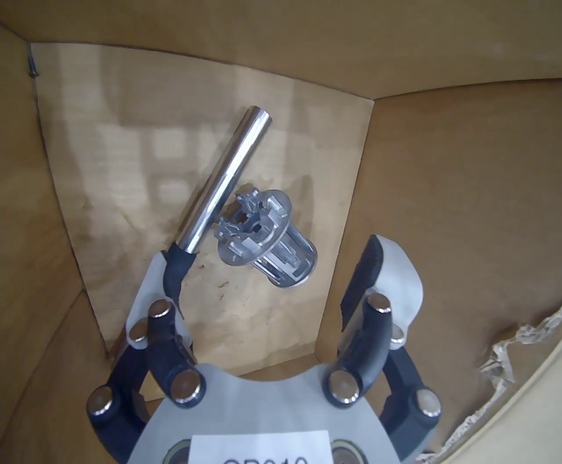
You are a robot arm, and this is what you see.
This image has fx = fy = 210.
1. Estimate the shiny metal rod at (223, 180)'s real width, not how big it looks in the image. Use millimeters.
18 millimeters
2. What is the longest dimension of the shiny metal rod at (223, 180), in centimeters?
10.6 centimeters
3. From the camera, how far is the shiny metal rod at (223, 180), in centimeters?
13.8 centimeters
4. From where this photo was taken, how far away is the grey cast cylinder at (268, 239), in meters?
0.131 meters
